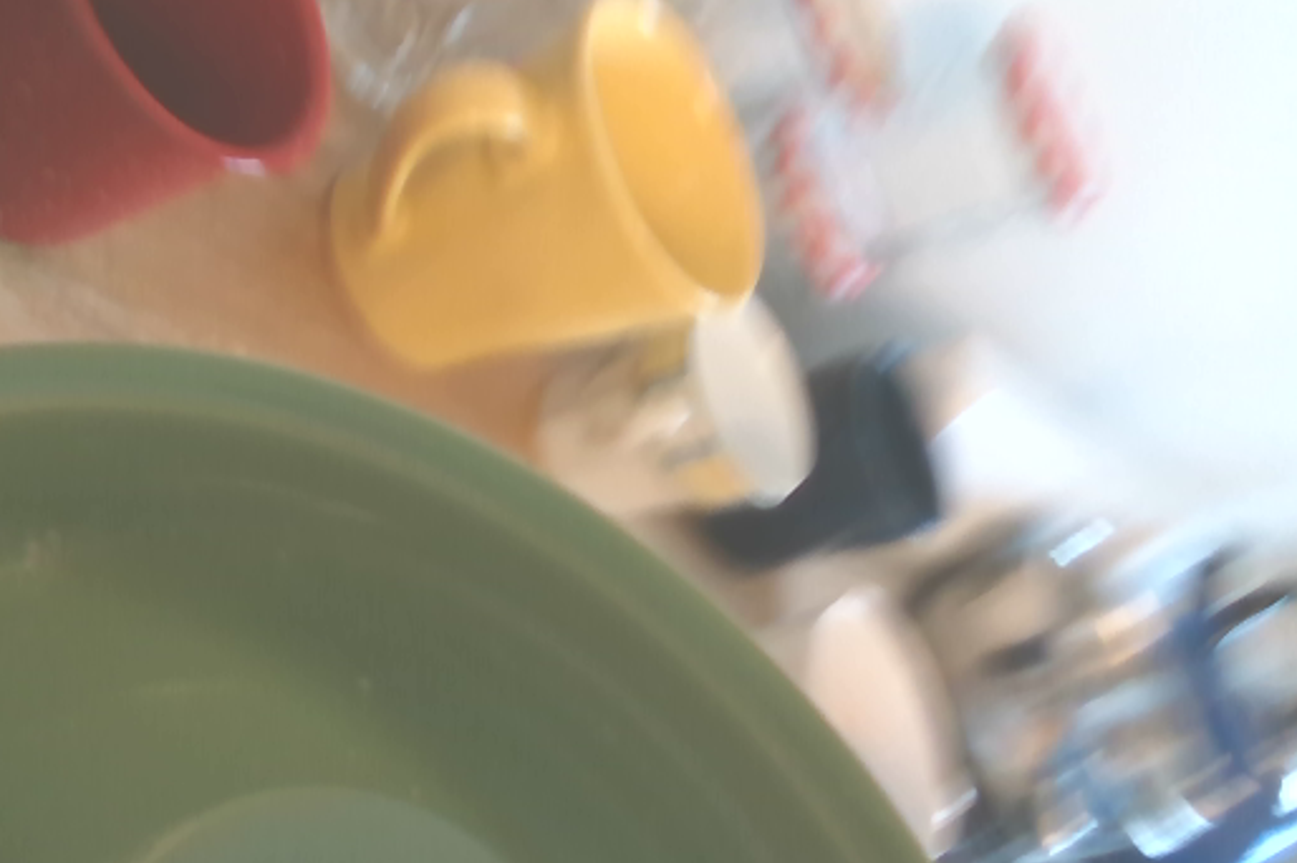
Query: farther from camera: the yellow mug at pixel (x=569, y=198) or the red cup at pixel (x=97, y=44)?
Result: The yellow mug
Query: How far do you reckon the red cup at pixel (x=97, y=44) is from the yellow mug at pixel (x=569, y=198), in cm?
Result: 13.1 cm
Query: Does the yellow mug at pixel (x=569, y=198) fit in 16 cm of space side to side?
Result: Yes
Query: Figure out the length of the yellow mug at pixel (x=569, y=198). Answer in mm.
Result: 126 mm
